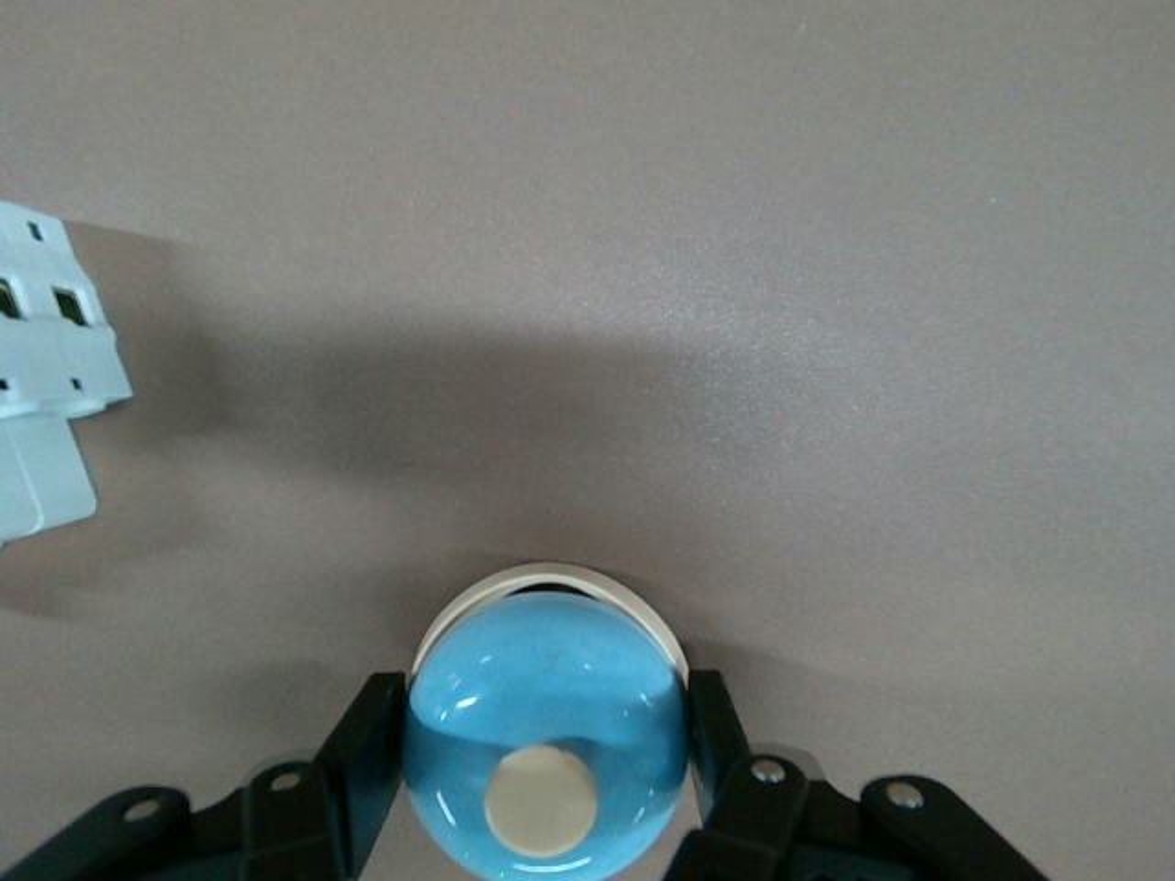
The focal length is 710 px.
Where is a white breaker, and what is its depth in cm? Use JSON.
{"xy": [63, 375], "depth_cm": 14.0}
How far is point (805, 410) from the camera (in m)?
0.157
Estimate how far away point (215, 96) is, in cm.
15.2
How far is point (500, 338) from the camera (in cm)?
15.6
